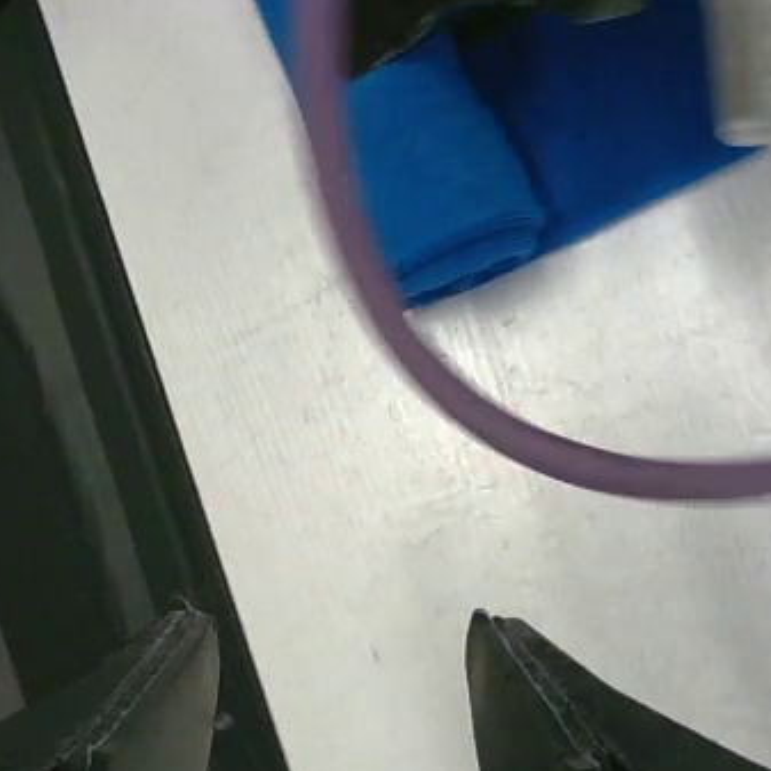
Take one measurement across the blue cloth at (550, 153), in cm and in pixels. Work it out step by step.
True size ≈ 7.8 cm
Endpoints: (506, 28), (581, 239)
Size in the image = √((581 - 506)² + (239 - 28)²) = 224 px
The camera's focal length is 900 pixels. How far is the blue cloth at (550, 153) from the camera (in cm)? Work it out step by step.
Depth = focal length · true size / size in the image = 900 · 7.8 / 224 = 31.3 cm
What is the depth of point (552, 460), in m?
0.319
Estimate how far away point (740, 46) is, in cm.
18.3
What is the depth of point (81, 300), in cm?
40.5
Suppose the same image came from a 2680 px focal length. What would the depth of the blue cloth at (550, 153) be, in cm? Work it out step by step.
Depth = focal length · true size / size in the image = 2680 · 7.8 / 224 = 93.3 cm
